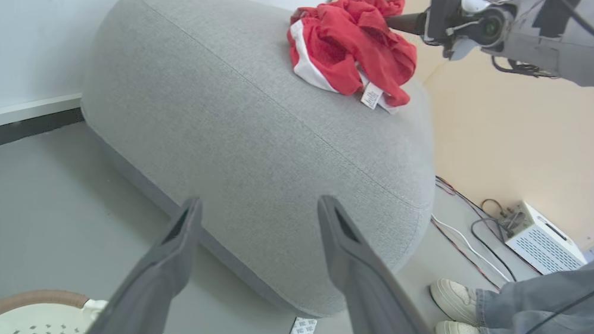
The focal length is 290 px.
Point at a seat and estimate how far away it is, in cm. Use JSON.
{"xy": [245, 119], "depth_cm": 36.4}
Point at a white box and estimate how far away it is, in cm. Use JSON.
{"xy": [542, 243], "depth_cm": 114.1}
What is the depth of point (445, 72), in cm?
126.3
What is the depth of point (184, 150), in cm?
40.5
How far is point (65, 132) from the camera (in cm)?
56.8
